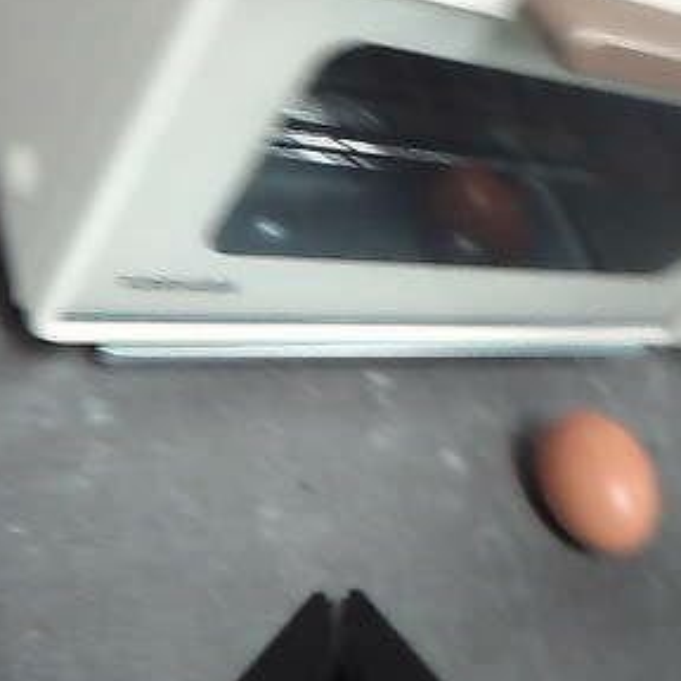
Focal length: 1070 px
The egg is approximately 5.7 cm in width.
In this image, the depth of the egg is roughly 42.2 cm.
